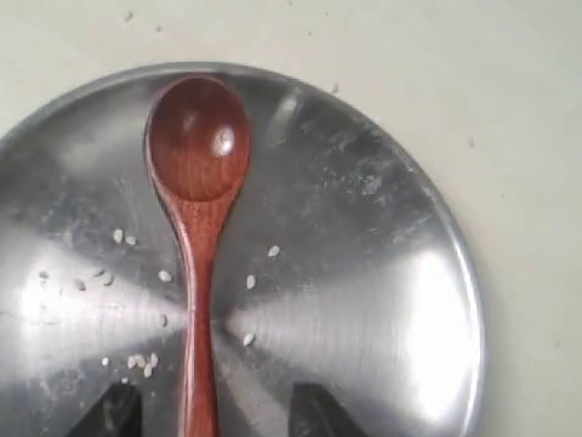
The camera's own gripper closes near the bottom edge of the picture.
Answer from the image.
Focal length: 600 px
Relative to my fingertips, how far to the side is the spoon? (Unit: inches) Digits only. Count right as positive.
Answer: -0.3
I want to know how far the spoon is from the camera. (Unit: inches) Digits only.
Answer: 8.4
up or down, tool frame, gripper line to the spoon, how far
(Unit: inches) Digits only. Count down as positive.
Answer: -1.5
